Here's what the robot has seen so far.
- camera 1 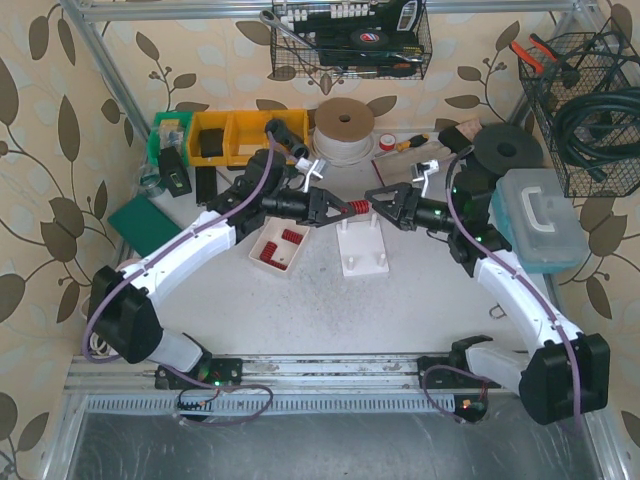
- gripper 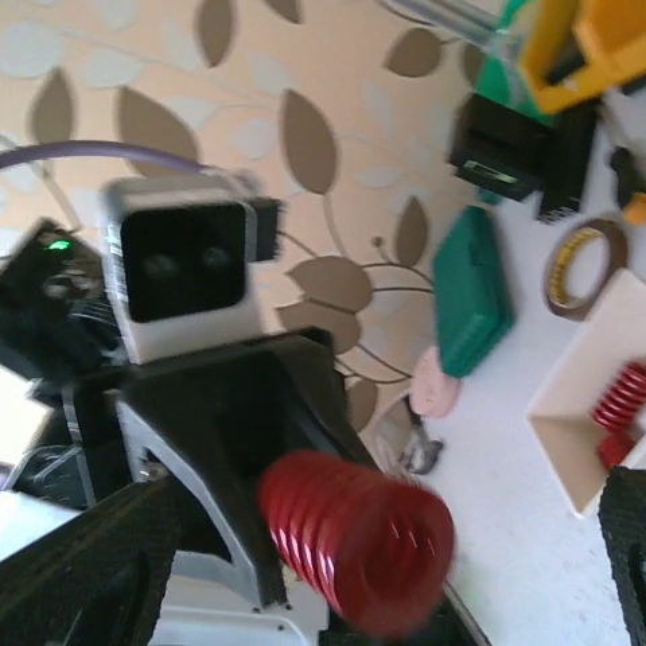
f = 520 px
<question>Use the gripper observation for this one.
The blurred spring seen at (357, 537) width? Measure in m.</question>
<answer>0.024 metres</answer>
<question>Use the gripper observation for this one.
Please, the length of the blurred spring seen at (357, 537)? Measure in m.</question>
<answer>0.040 metres</answer>
